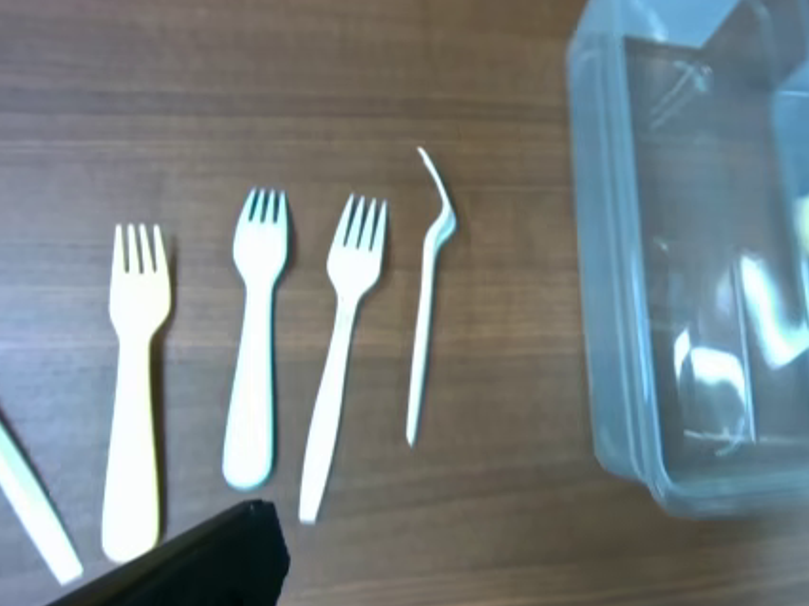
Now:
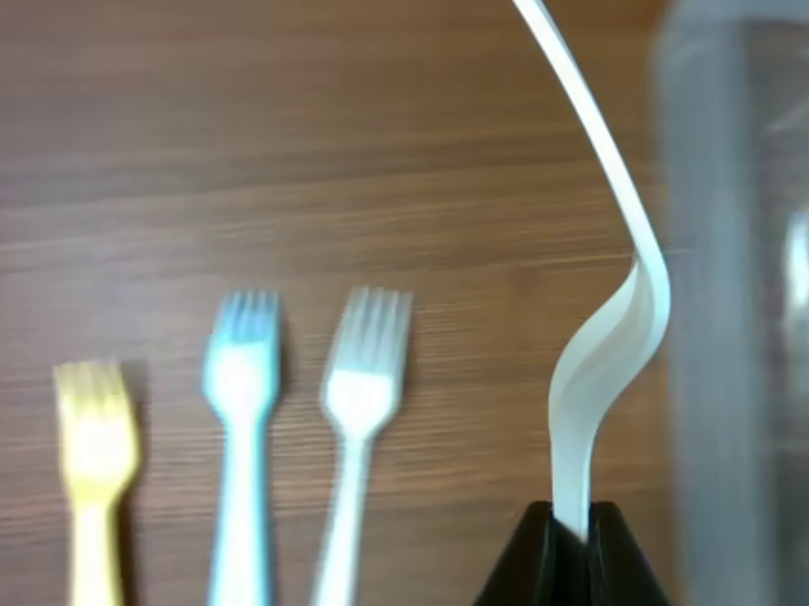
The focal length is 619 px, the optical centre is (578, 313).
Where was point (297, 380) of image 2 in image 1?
[302, 259]
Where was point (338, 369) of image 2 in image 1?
[335, 246]
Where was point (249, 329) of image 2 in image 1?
[268, 214]
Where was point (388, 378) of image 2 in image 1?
[372, 257]
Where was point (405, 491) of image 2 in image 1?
[382, 344]
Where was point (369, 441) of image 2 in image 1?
[356, 304]
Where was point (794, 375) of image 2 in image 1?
[670, 279]
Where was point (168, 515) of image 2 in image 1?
[193, 354]
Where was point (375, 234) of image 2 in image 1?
[365, 158]
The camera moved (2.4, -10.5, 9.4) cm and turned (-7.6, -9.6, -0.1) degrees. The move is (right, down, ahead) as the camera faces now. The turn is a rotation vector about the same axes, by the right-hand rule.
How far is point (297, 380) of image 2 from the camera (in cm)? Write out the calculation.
Same point in image 1: (302, 259)
Lens distortion: small
Corrected for the turn = (302, 259) rotated by (7.6, 9.6, 0.1) degrees = (415, 180)
Parallax in y = 180 - 380 = -200 px
Pixels from centre = 180 - 313 = -133 px
Depth = (focal length · move down - pixels from centre · move ahead) / parallax = (619 · (-10.5) - (-133) · 9.4) / (-200) = (-6499.5 - (-1250.2)) / (-200) = -5249.3 / (-200) = 26.2 cm
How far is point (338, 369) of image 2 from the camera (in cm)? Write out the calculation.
Same point in image 1: (335, 246)
Lens distortion: small
Corrected for the turn = (335, 246) rotated by (7.6, 9.6, 0.1) degrees = (445, 166)
Parallax in y = 166 - 369 = -203 px
Pixels from centre = 166 - 313 = -147 px
Depth = (focal length · move down - pixels from centre · move ahead) / parallax = (619 · (-10.5) - (-147) · 9.4) / (-203) = (-6499.5 - (-1381.8)) / (-203) = -5117.7 / (-203) = 25.2 cm
